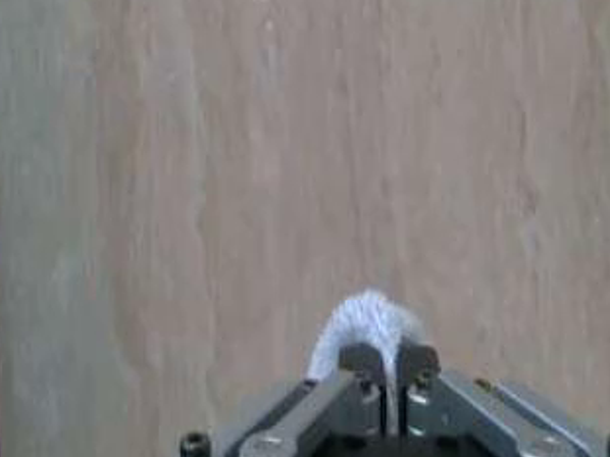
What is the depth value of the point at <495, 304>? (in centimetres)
41.8 centimetres

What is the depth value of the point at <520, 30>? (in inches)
16.1 inches

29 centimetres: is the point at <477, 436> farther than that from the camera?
Nope

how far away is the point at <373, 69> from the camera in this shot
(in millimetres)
414 millimetres

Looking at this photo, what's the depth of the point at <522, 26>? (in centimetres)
40.8 centimetres

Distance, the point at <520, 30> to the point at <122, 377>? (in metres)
0.315 metres

